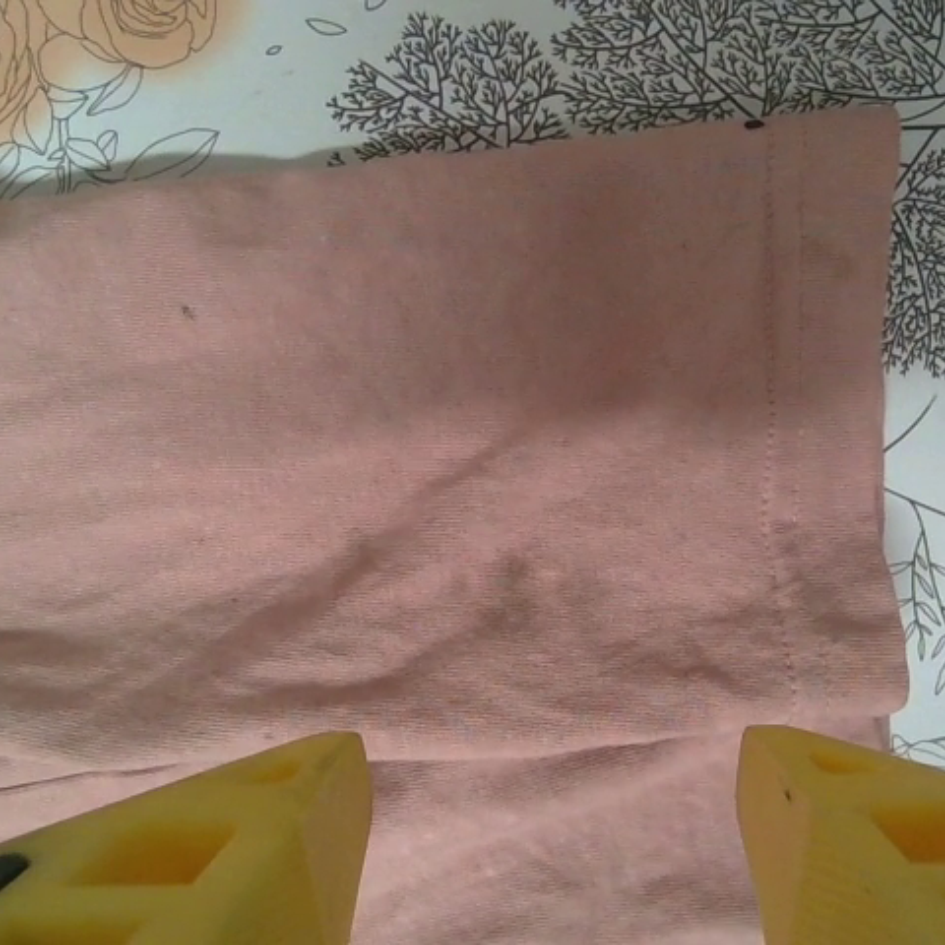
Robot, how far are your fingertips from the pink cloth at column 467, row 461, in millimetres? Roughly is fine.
78 millimeters

